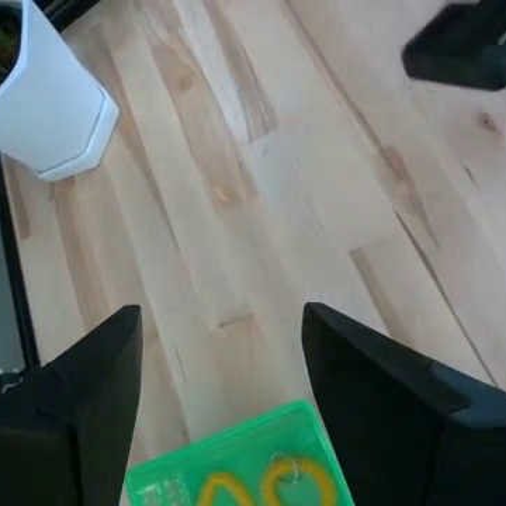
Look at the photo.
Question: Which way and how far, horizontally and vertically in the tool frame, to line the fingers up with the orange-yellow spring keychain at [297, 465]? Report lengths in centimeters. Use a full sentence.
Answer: To center the orange-yellow spring keychain at [297, 465] on the tool axis, the gripper moves 7.0 centimeters to the right and 20.9 centimeters down.

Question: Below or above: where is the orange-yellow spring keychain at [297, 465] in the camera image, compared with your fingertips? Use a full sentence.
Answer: The orange-yellow spring keychain at [297, 465] appears below the fingertips in the camera image.

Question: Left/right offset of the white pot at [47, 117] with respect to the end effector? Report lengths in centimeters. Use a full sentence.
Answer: Relative to the jaws, the side-to-side position of the white pot is 13.9 centimeters to the left.

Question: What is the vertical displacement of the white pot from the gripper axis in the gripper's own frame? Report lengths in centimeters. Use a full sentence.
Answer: Aligning the fingers with the white pot, as seen in the wrist camera, takes a vertical move of 2.3 centimeters up.

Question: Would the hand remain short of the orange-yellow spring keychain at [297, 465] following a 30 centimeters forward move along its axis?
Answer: no

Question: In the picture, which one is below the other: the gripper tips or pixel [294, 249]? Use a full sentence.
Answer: The gripper tips appear below pixel [294, 249] in the picture.

